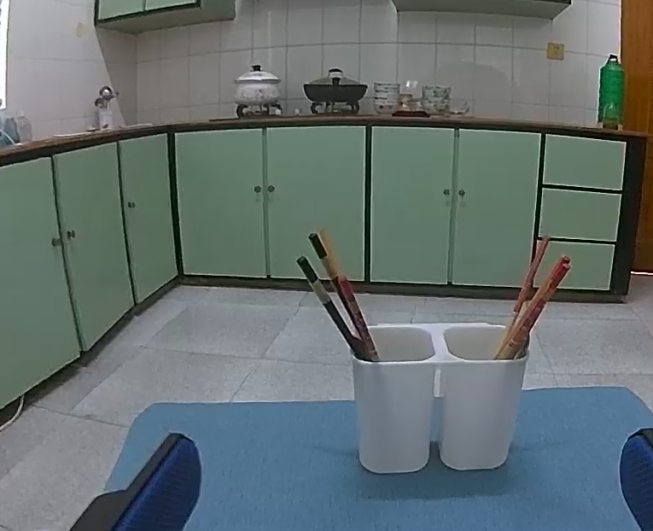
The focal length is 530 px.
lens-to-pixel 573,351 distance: 1.70 m
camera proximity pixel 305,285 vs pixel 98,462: pixel 98,462
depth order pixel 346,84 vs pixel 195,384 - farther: pixel 346,84
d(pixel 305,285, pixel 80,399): 1.18 m
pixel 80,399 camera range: 1.50 m
